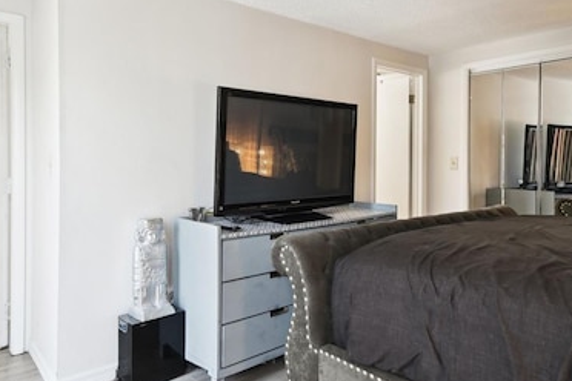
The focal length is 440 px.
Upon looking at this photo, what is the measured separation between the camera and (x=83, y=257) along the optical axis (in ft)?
8.31

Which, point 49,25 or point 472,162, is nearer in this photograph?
point 49,25

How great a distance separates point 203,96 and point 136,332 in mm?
1500

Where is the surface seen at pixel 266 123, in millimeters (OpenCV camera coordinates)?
(-124, -452, 2946)

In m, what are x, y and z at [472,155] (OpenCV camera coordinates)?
(1.86, -0.35, 4.32)

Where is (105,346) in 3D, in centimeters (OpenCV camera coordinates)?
(-103, 89, 263)

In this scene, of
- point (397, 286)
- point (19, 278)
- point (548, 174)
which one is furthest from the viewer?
point (548, 174)

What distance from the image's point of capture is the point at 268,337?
2656 millimetres

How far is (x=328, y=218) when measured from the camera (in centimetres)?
300

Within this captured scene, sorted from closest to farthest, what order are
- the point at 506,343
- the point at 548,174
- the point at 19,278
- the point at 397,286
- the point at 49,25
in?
1. the point at 506,343
2. the point at 397,286
3. the point at 49,25
4. the point at 19,278
5. the point at 548,174

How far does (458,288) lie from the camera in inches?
58.4

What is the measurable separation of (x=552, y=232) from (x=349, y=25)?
2.30 metres

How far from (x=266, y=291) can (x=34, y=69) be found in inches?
80.4

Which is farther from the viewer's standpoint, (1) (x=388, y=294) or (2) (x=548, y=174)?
(2) (x=548, y=174)

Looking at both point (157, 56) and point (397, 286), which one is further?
point (157, 56)

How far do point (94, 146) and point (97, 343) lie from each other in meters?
1.12

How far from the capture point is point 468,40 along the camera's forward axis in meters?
4.08

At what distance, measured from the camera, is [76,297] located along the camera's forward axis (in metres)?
2.52

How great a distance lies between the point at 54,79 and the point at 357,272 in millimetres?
1932

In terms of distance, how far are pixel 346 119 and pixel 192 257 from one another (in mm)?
1621

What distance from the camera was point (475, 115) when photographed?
432 cm

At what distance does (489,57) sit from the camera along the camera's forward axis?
4175 millimetres

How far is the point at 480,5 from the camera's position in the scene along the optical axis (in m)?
3.12
